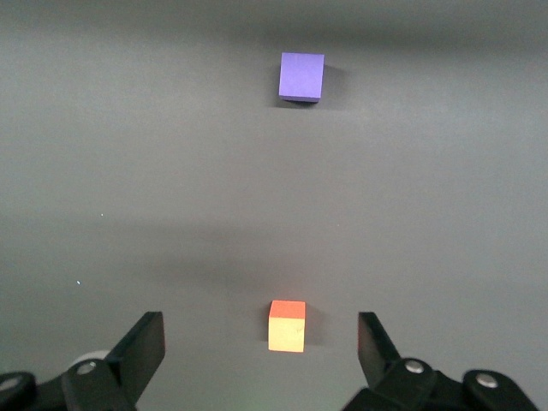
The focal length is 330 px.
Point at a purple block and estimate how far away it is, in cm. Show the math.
Location: (301, 73)
Endpoints: (299, 100), (303, 54)
Size in the image = √((303 − 299)² + (100 − 54)²) = 46 px
Actual size ≈ 6.3 cm
Distance = focal length × actual size ÷ size in the image = 330 × 6.3 ÷ 46 = 45.2 cm
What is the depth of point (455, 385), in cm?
10.4
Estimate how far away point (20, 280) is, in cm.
64.9
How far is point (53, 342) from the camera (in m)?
0.669
